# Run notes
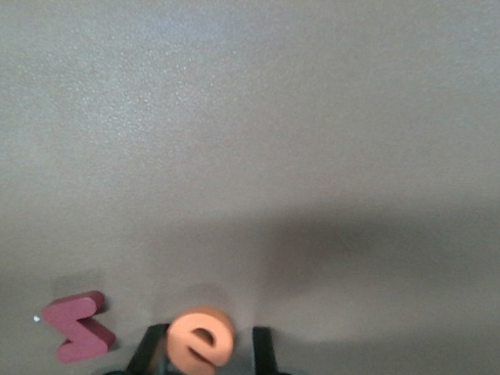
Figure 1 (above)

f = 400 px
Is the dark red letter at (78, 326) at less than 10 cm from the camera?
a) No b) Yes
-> a)
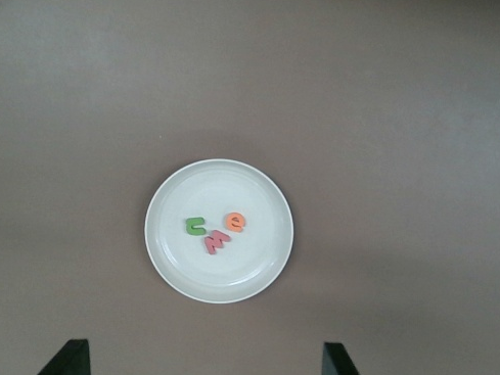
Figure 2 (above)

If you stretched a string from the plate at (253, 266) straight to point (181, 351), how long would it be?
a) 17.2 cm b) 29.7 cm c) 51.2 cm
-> a)
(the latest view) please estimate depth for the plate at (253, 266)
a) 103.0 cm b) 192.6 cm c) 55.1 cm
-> c)
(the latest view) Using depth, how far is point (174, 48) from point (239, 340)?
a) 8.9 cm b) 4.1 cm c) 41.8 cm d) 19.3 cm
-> c)
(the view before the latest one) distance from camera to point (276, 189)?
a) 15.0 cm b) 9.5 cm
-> a)
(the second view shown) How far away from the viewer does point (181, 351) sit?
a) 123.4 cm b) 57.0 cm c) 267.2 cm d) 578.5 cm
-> b)
